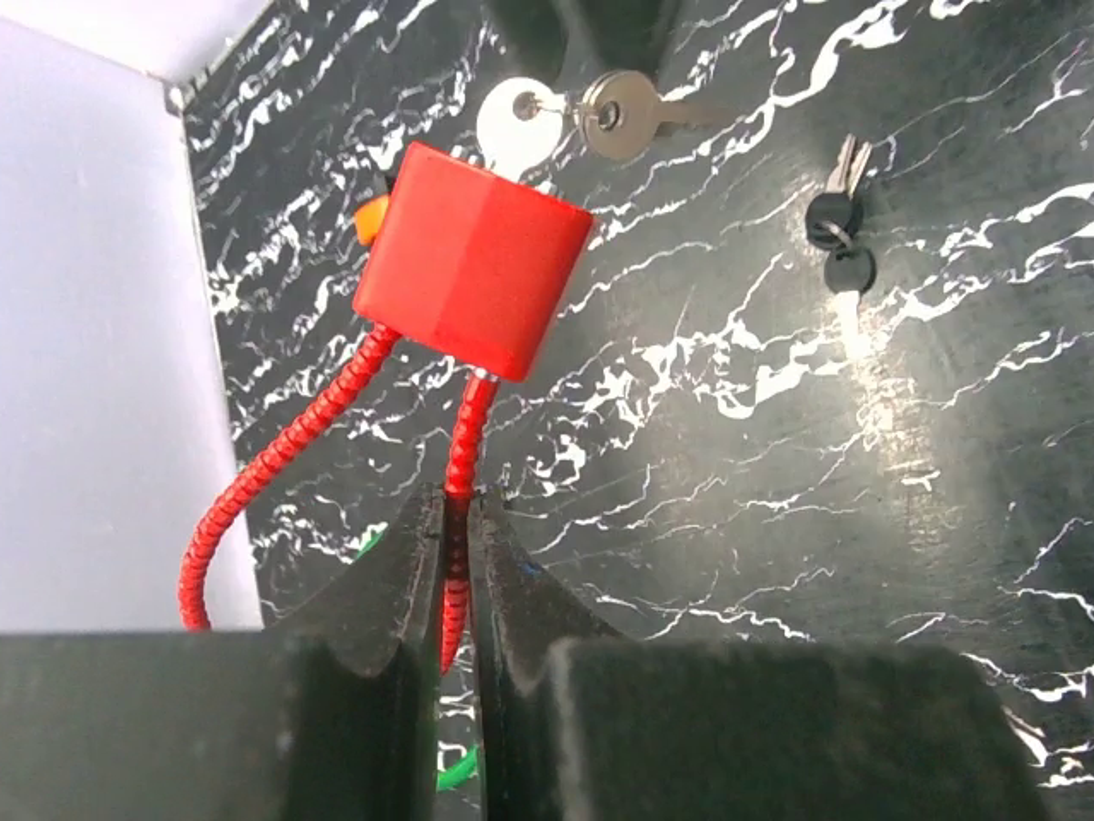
The key near (835, 209) has a depth from the camera of 14.4 inches.
The camera sees the red lock near (482, 240) at a depth of 4.7 inches.
A gripper closing on the red lock near (482, 240) needs an opening of about 1.2 inches.
